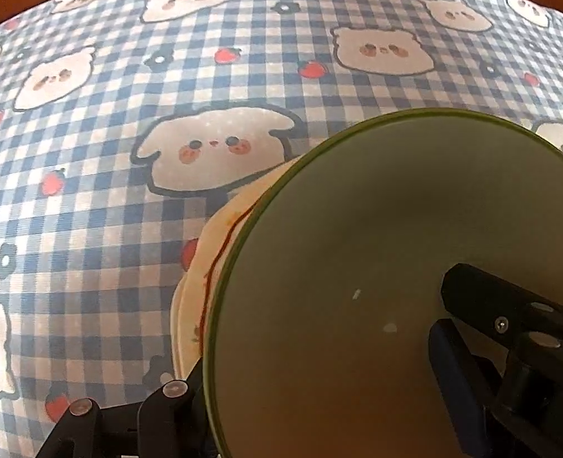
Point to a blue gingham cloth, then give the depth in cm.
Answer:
(92, 234), 21.1 cm

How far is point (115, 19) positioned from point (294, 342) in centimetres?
40.1

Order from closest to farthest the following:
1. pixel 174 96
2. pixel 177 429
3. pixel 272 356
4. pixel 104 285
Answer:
pixel 177 429 → pixel 272 356 → pixel 104 285 → pixel 174 96

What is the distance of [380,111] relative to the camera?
0.838 ft

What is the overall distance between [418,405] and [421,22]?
38.6 centimetres

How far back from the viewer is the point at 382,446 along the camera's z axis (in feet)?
0.30

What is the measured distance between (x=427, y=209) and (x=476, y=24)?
39.9 cm

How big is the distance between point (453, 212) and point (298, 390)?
73mm

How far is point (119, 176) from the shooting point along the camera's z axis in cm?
22.8

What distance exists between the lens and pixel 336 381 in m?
0.10

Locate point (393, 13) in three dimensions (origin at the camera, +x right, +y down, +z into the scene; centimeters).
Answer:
(11.6, -24.9, 32.2)

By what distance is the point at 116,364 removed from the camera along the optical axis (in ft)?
0.59

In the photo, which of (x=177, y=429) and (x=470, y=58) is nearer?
(x=177, y=429)

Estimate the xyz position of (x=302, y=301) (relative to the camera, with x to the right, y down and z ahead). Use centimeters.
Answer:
(0.5, 2.0, 9.3)

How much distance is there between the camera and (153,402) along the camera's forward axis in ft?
0.24

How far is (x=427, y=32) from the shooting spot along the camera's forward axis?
31.1 cm

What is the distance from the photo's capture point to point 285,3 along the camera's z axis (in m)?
0.32

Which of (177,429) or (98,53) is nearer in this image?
(177,429)
